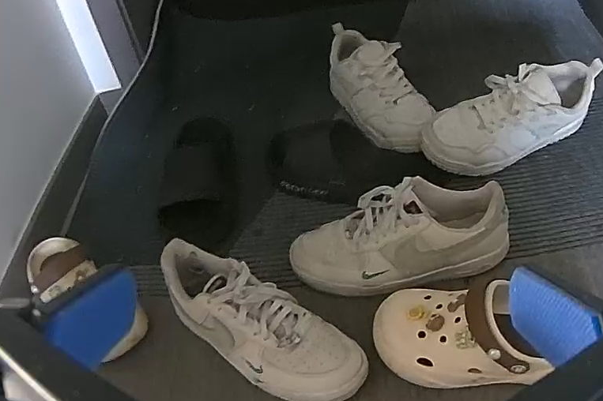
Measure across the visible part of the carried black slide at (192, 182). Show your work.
Real size ≈ 12.4 cm
Endpoints: (161, 178), (238, 188)
Size in pixels = √((238 − 161)² + (188 − 178)²) = 78 px
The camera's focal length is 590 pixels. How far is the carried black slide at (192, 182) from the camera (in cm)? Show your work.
Depth = focal length × real size ÷ size in pixels = 590 × 12.4 ÷ 78 = 93.8 cm
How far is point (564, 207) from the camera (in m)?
0.79
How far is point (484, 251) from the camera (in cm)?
70.4
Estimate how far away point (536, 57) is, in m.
1.08
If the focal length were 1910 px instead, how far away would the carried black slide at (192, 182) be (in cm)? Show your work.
Depth = focal length × real size ÷ size in pixels = 1910 × 12.4 ÷ 78 = 303.6 cm
